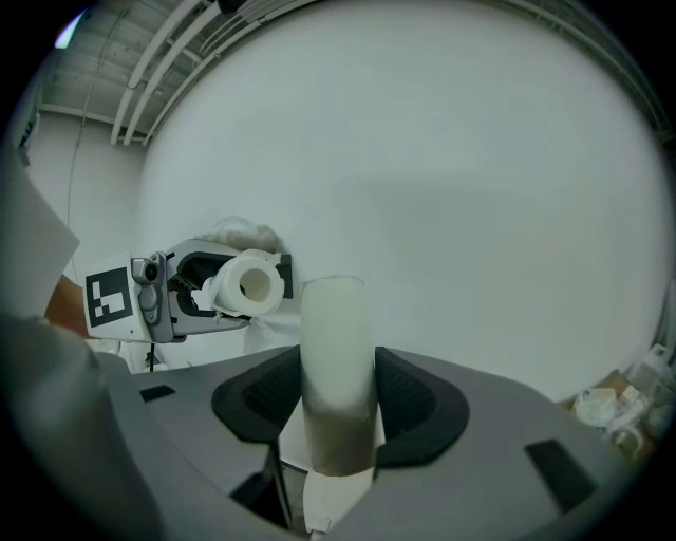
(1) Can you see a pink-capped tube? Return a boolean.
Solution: false
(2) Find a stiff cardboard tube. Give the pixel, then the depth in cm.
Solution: <337, 348>, 8.5 cm
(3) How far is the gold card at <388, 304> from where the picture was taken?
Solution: I can't spot any gold card.
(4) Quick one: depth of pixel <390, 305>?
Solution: about 26.0 cm
